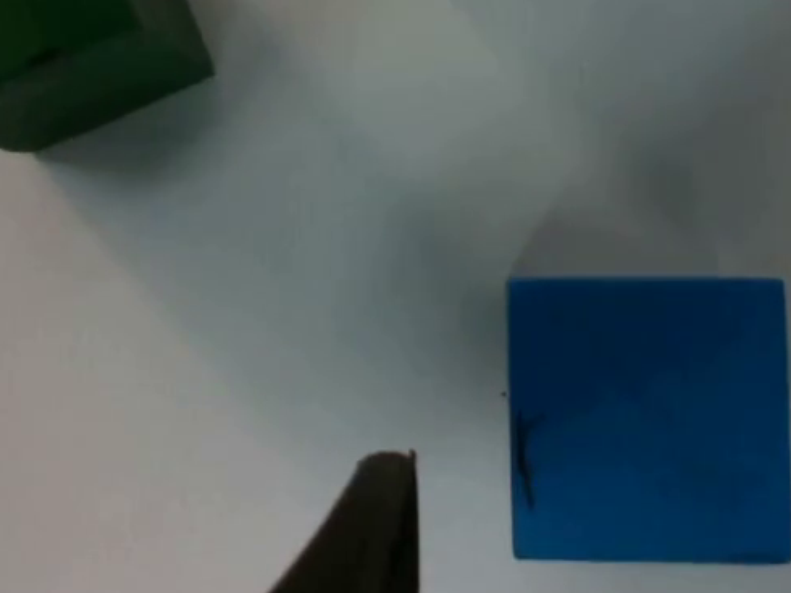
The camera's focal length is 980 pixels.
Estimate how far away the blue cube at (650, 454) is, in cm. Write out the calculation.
Actual span ≈ 4.8 cm
Edges: (650, 280), (650, 559)
Span in the image = 559 - 280 = 279 px
Depth = focal length * actual span / span in the image = 980 * 4.8 / 279 = 16.9 cm
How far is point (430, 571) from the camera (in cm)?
22.1
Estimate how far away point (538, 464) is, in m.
0.17
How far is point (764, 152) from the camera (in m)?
0.22
